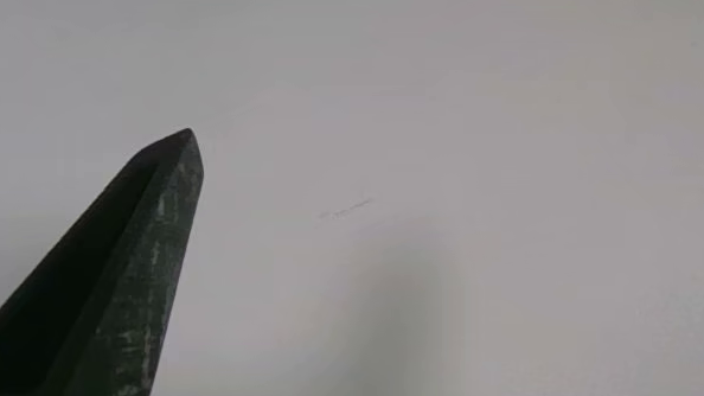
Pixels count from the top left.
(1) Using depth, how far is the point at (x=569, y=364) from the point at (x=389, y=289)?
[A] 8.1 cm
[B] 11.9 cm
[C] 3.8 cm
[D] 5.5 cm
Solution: D
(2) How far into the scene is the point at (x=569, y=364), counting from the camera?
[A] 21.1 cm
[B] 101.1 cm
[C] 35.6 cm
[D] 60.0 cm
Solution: A
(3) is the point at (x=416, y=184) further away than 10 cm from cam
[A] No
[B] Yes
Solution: B
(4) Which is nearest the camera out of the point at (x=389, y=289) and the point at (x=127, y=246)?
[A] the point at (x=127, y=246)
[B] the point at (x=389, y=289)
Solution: A
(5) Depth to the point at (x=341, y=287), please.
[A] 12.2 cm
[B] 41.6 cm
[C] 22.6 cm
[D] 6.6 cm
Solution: C
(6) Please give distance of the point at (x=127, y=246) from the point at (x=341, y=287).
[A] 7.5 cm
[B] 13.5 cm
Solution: B
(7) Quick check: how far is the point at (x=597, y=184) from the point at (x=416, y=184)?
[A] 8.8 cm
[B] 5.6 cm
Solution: B
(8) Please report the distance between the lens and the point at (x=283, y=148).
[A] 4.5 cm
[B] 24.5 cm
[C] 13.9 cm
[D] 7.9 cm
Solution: B
